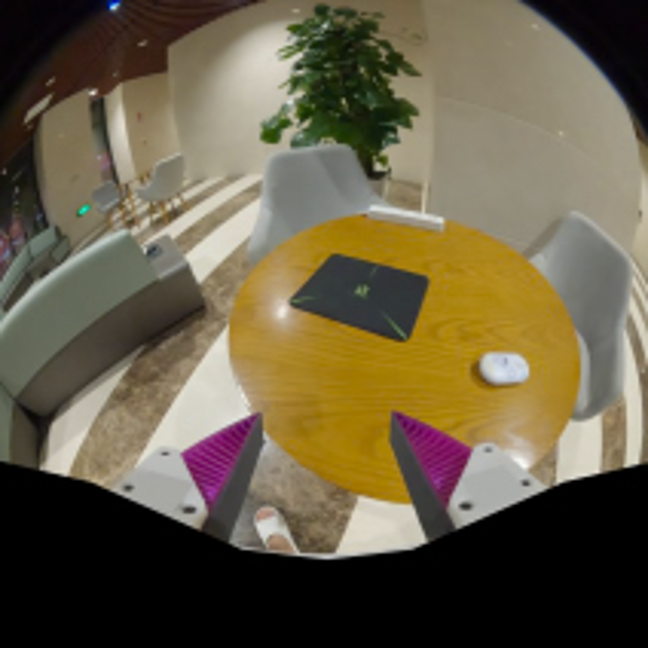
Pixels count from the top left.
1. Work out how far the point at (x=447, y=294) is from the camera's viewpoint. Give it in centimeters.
52.6
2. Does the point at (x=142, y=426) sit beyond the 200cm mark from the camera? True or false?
false
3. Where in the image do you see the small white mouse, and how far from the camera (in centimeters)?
(x=505, y=368), 36.4cm
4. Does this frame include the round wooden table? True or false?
true
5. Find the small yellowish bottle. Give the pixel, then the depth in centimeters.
can't see any small yellowish bottle
